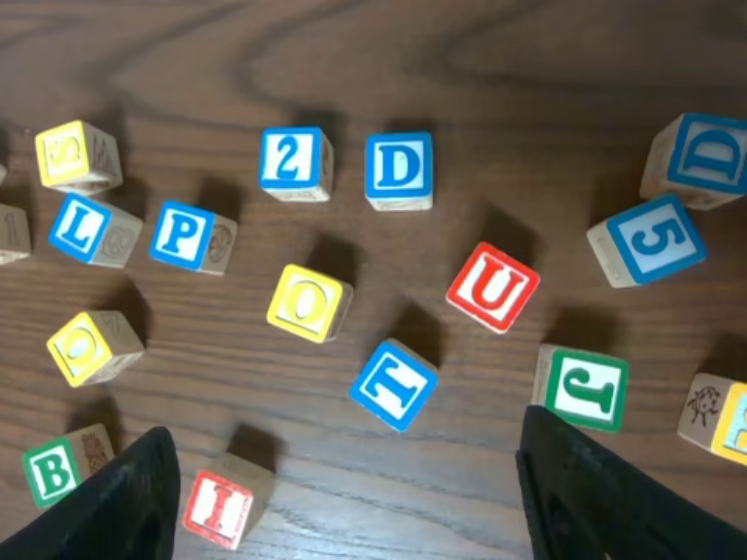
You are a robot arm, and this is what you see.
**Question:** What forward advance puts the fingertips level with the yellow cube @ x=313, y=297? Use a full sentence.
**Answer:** Projected onto the approach axis, the distance from the fingertips to the yellow cube @ x=313, y=297 comes to 13.8 centimetres.

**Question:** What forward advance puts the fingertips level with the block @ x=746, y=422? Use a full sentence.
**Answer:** Projected onto the approach axis, the distance from the fingertips to the block @ x=746, y=422 comes to 8.3 centimetres.

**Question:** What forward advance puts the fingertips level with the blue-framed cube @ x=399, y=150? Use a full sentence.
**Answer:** Projected onto the approach axis, the distance from the fingertips to the blue-framed cube @ x=399, y=150 comes to 16.3 centimetres.

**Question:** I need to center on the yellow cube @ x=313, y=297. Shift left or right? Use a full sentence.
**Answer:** The yellow cube @ x=313, y=297 is positioned to the gripper's left.

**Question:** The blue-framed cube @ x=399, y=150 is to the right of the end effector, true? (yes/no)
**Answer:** Yes.

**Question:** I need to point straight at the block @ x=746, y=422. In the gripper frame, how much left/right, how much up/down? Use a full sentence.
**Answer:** To center the block @ x=746, y=422 on the tool axis, the gripper moves 16.0 centimetres to the right and 6.1 centimetres down.

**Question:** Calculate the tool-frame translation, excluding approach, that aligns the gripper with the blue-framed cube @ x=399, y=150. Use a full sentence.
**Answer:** The in-plane displacement from the gripper axis to the blue-framed cube @ x=399, y=150 amounts to 2.9 centimetres to the right and 2.8 centimetres up.

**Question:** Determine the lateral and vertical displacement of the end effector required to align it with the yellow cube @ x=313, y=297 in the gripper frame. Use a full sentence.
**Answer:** The sideways and vertical offset from the gripper's axis to the yellow cube @ x=313, y=297 is 1.0 centimetres to the left and 3.5 centimetres down.

